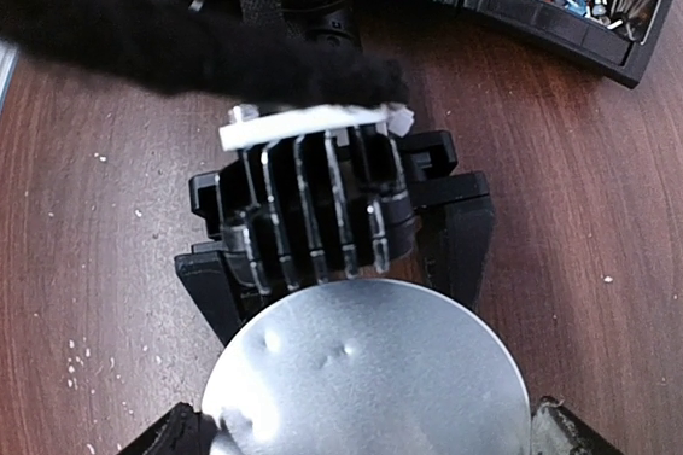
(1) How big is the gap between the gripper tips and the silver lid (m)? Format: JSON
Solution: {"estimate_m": 0.012}
